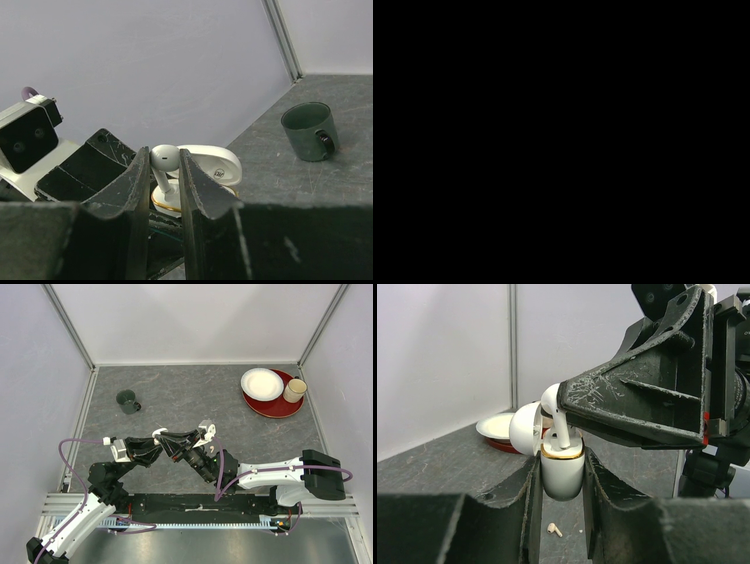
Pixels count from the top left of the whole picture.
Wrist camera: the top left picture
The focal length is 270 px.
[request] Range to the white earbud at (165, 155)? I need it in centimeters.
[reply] 14.2
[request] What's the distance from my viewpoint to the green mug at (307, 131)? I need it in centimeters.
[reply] 47.7
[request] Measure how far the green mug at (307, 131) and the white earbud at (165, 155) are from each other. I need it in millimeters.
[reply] 420
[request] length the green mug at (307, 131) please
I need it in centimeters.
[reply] 11.9
